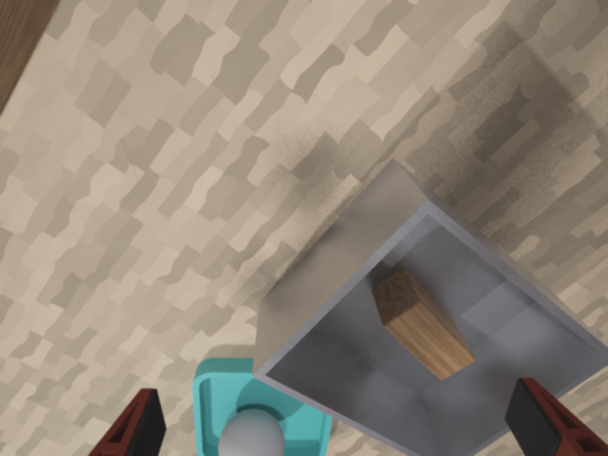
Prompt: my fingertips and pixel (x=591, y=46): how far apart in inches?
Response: around 12.2 inches

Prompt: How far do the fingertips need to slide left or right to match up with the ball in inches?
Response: left: 2.1 inches

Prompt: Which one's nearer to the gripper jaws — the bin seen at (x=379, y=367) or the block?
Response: the block

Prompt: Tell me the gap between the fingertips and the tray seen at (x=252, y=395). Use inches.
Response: around 13.6 inches

